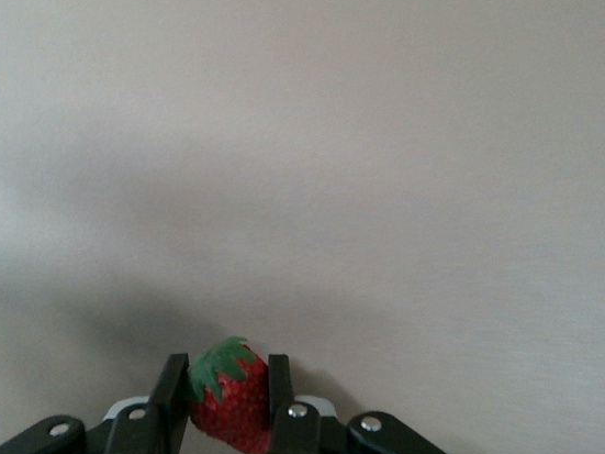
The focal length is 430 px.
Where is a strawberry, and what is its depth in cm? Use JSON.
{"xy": [227, 375], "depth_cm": 13.7}
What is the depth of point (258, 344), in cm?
18.2
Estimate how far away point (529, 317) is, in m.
0.151
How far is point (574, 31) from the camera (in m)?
0.170
